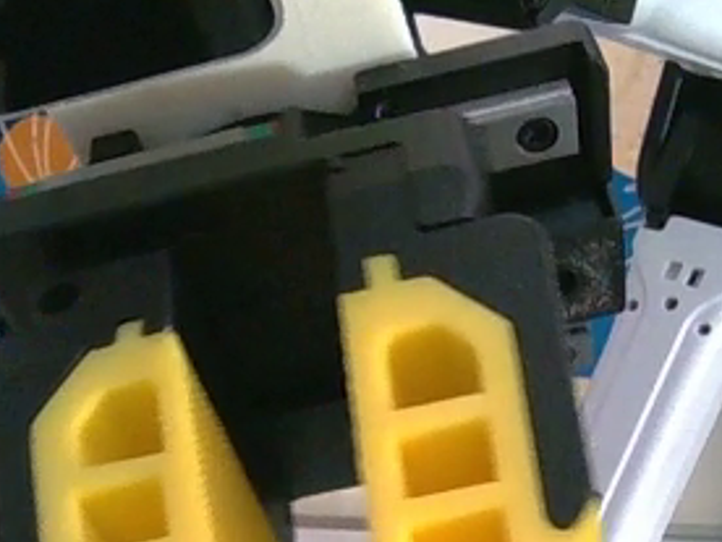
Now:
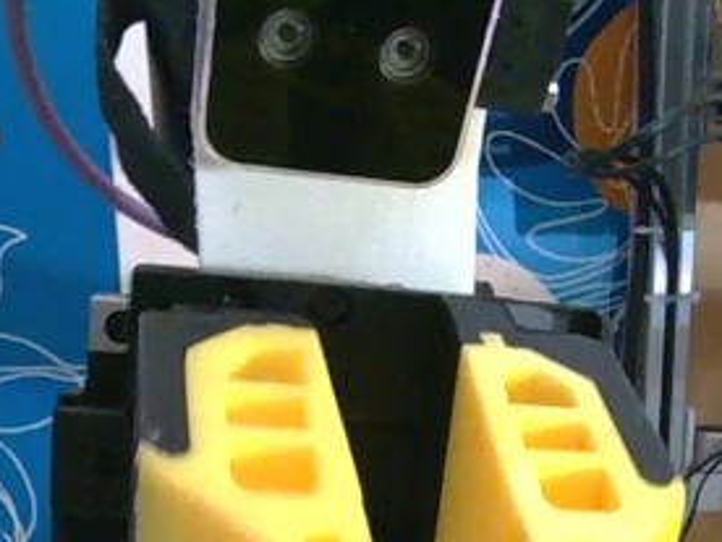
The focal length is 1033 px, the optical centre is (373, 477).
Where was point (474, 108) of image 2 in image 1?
moved
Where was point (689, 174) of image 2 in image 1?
out of view
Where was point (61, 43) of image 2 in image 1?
out of view
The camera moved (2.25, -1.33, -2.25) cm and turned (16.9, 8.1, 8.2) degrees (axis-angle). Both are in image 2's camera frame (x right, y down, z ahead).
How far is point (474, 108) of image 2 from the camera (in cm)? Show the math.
Match in image 1: it moved, so can't triangulate
Depth by eye ≈ 16.7 cm
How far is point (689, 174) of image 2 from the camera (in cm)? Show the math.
Match in image 1: out of view, so can't triangulate
Depth by eye ≈ 68.2 cm
